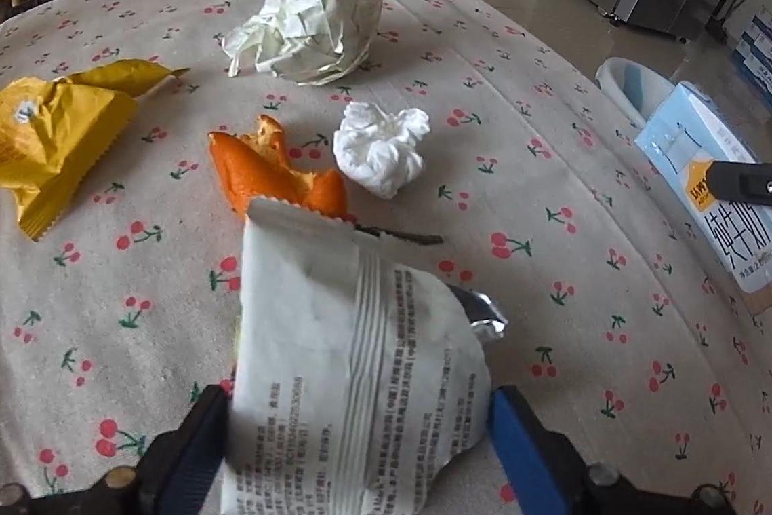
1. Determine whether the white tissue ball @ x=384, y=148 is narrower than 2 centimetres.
No
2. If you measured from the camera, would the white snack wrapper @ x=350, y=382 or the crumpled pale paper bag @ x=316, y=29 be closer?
The white snack wrapper
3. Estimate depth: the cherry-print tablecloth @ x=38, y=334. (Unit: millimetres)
Around 118 millimetres
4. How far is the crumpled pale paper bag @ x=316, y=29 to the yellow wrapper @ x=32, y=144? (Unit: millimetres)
Around 140 millimetres
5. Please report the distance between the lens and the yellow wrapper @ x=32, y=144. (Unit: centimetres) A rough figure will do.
Around 14 centimetres
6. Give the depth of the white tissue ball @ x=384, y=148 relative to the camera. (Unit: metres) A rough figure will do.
Around 0.15 metres
